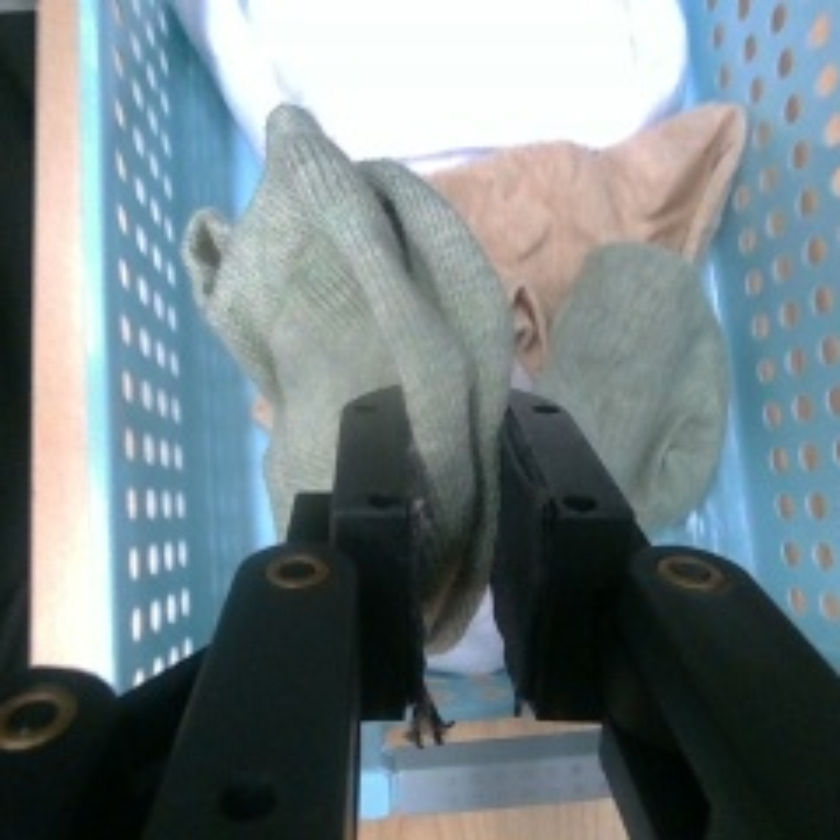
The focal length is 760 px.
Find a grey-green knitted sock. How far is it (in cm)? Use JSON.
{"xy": [635, 376], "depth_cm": 22.0}
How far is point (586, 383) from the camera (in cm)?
22.3
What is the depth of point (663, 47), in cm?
27.2
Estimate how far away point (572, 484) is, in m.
0.082
